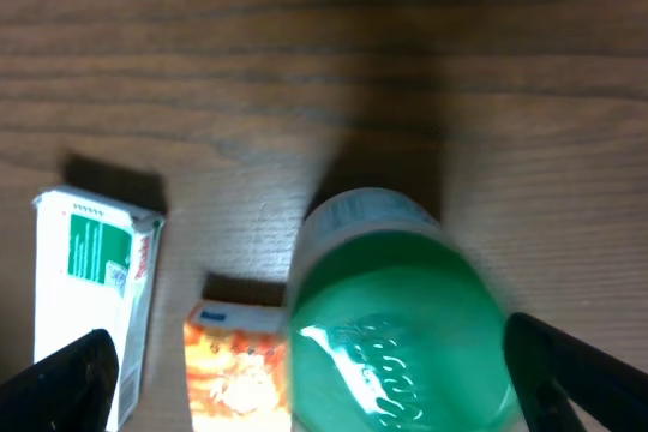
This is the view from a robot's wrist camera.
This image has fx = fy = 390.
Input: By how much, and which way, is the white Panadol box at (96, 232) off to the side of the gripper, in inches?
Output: Looks like 3.7 inches to the left.
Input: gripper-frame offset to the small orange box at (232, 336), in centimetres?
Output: Move the gripper 3.3 centimetres to the left, 5.4 centimetres down and 6.7 centimetres forward.
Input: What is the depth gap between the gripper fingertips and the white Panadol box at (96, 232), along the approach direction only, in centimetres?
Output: About 8.3 centimetres along the axis.
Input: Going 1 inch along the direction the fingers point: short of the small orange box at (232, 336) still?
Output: yes
